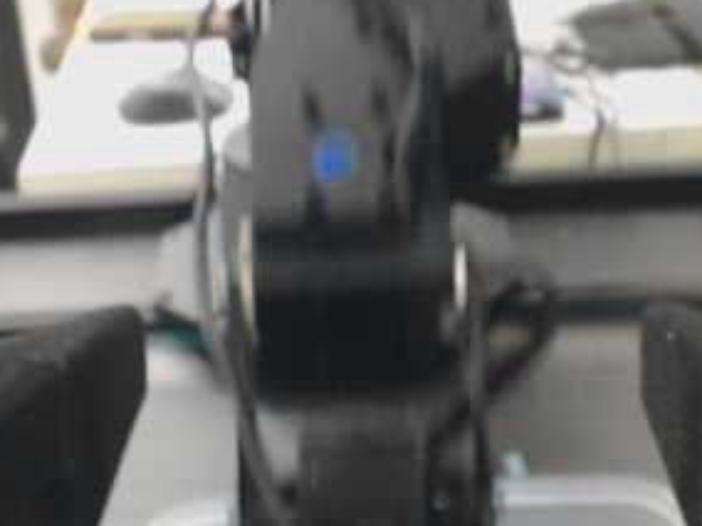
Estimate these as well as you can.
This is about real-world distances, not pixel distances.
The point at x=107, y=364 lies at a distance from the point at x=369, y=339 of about 25 centimetres.
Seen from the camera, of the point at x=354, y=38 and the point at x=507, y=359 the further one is the point at x=507, y=359.
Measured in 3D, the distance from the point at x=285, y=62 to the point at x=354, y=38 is 2 centimetres.
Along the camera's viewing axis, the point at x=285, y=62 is 41 centimetres out.
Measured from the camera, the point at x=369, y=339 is 40 centimetres away.
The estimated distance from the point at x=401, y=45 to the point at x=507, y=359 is 31 centimetres.
